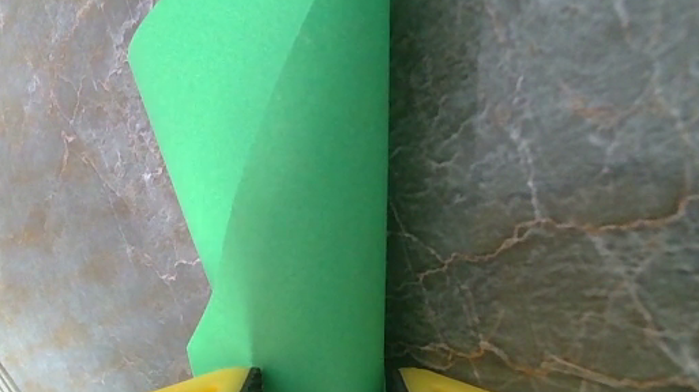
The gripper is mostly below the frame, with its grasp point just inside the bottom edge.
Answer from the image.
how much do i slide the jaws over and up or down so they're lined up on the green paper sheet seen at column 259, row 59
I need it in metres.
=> left by 0.011m, then up by 0.053m
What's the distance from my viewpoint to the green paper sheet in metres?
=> about 0.090m
